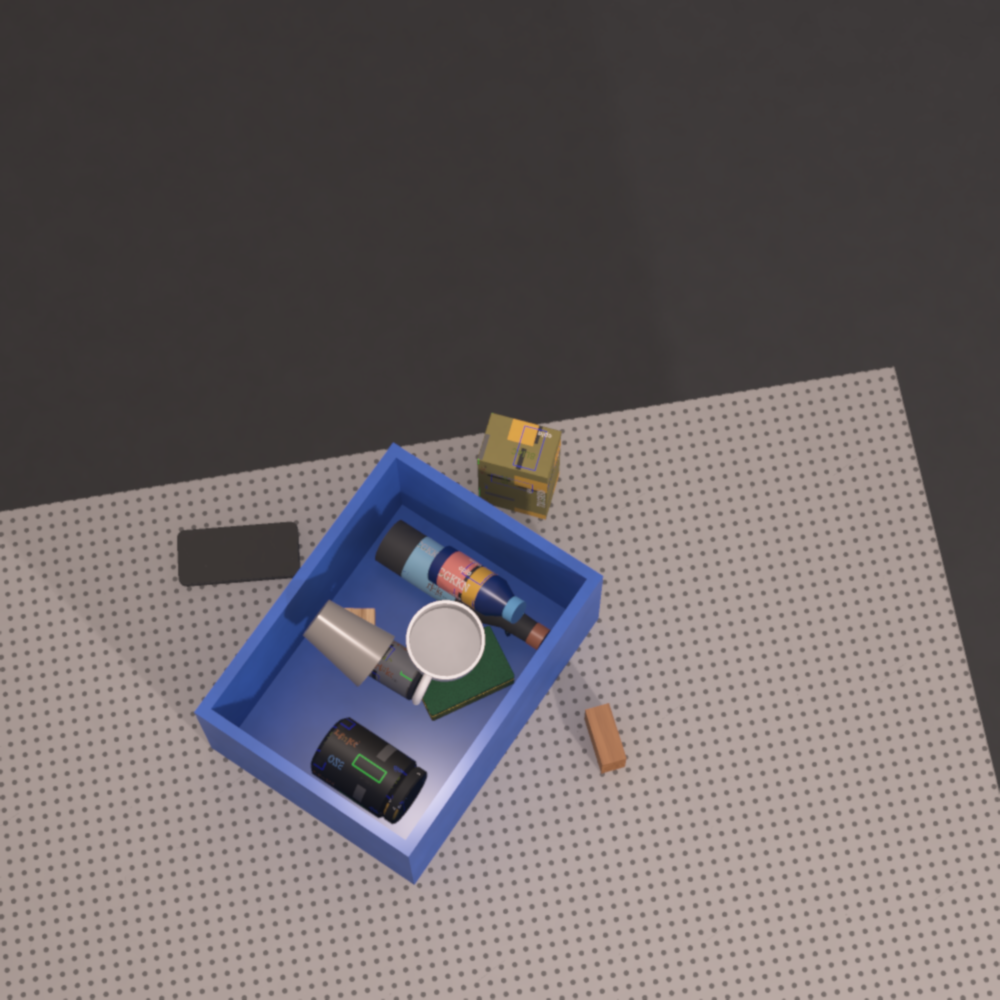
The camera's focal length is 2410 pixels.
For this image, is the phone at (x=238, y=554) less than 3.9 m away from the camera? Yes.
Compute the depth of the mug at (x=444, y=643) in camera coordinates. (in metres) 2.87 m.
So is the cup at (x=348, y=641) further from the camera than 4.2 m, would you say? No.
